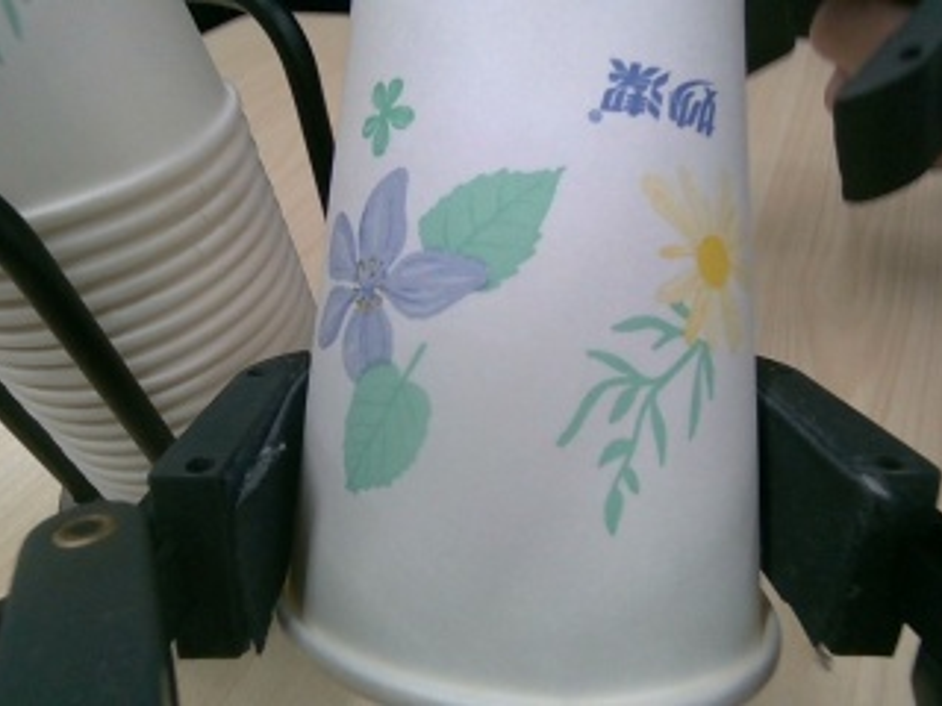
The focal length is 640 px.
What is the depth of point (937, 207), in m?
0.281
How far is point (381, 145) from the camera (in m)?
0.065
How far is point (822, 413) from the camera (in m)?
0.070
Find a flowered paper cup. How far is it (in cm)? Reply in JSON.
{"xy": [525, 557], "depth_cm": 5.6}
